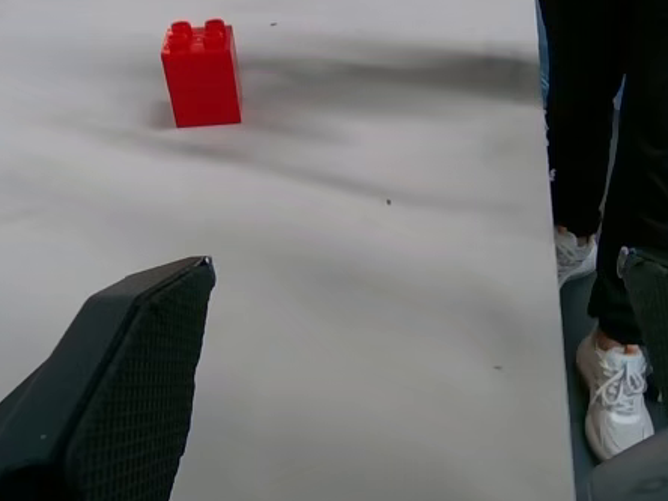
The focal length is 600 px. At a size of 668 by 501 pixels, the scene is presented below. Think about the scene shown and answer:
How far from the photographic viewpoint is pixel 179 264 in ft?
0.317

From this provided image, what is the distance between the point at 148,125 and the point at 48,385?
247 millimetres

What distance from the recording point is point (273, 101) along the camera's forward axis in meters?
0.307

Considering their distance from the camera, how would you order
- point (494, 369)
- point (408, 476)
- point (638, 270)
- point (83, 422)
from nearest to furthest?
point (83, 422) < point (638, 270) < point (408, 476) < point (494, 369)

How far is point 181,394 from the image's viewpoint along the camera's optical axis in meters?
0.088

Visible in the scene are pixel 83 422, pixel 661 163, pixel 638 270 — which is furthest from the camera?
pixel 661 163

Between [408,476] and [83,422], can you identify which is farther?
[408,476]

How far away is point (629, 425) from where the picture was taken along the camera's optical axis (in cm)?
87.5

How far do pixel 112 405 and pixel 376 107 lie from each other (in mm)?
254

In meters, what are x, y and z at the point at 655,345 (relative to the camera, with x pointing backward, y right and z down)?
(-0.089, 0.050, 0.015)

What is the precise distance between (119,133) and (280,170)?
8.8cm

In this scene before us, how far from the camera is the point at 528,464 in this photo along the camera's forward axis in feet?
0.487

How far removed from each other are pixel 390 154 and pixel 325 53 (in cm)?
11.7

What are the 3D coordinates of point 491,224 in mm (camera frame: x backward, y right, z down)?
(-224, 60, -10)

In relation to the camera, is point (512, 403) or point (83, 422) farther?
point (512, 403)

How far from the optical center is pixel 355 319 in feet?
0.616

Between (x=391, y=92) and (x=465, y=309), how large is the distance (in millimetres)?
160

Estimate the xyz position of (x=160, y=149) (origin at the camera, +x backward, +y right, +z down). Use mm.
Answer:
(-274, -79, -46)

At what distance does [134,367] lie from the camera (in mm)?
72

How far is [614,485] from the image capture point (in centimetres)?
36.9

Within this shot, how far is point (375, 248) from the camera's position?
8.47 inches

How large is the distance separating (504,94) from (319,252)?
15.6 centimetres

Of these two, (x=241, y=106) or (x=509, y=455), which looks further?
(x=241, y=106)
